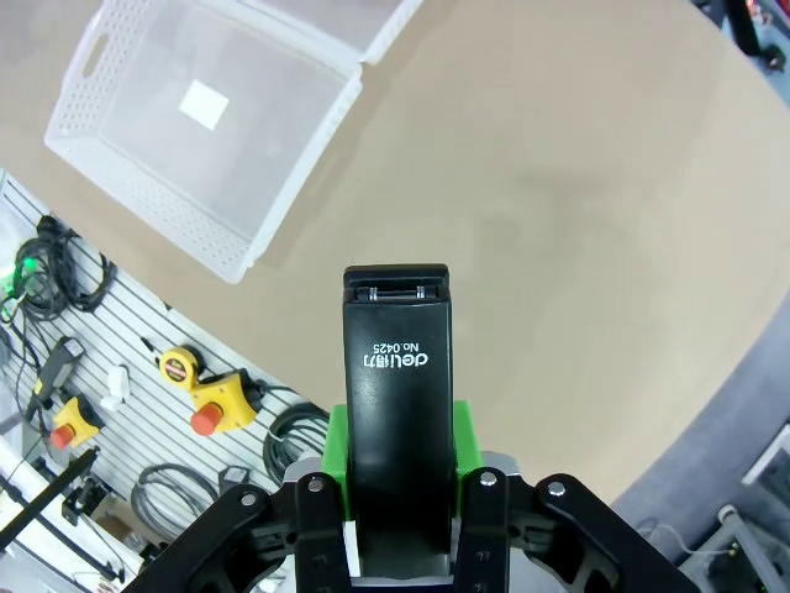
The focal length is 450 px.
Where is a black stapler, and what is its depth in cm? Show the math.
Pixel: (395, 394)
Edge pixels: (348, 422), (453, 420)
Apparent size = sqrt((453 - 348)**2 + (422 - 420)**2) = 105 px
Actual size ~ 2.6 cm
Depth = focal length * actual size / apparent size = 450 * 2.6 / 105 = 11.1 cm
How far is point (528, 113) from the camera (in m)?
0.371
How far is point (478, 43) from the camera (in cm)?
35.7
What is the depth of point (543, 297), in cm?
42.3
